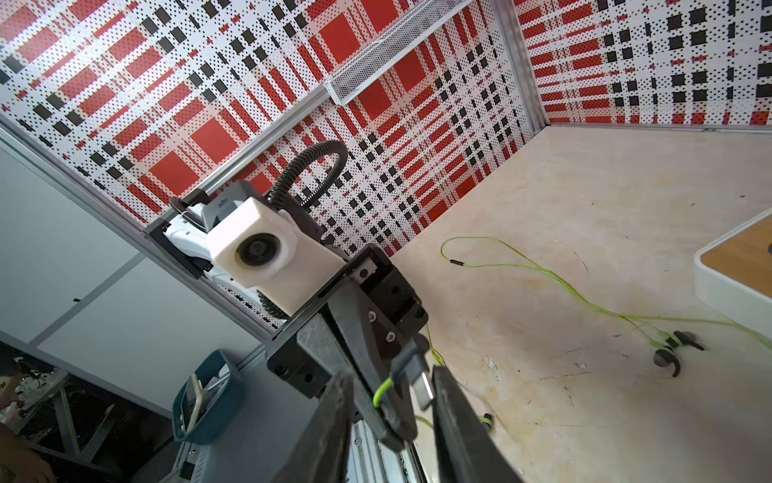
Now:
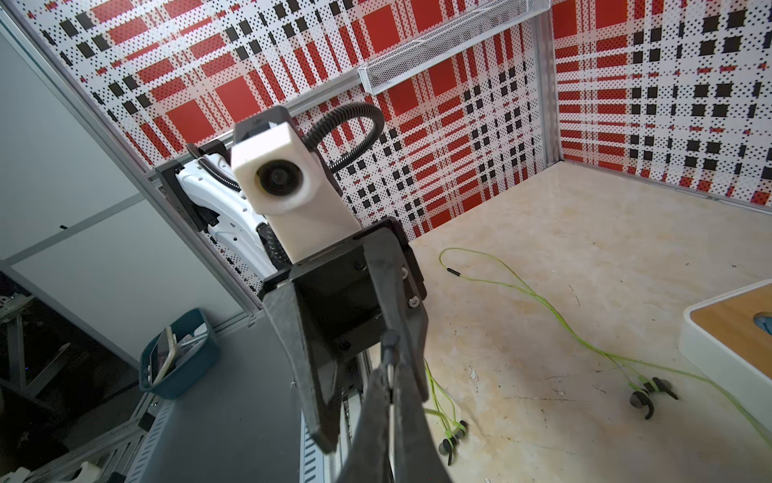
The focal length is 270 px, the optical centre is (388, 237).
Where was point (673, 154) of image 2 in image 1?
[660, 93]
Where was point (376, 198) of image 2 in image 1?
[369, 205]
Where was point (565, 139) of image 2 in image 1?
[547, 103]
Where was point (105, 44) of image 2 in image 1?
[78, 118]
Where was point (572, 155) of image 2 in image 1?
[558, 117]
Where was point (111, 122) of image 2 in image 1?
[99, 191]
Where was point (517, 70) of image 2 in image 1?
[484, 46]
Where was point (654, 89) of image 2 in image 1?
[626, 32]
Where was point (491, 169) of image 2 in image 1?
[478, 150]
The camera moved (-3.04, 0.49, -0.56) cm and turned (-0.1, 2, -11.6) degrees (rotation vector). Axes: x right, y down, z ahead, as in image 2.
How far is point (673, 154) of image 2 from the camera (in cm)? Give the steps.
In image 1: (660, 93)
Lens distortion: small, but non-square pixels can throw off triangulation
Depth by eye ≈ 57.9 cm
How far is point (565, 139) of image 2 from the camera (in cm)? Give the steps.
In image 1: (547, 103)
Lens distortion: small, but non-square pixels can throw off triangulation
Depth by eye ≈ 81.4 cm
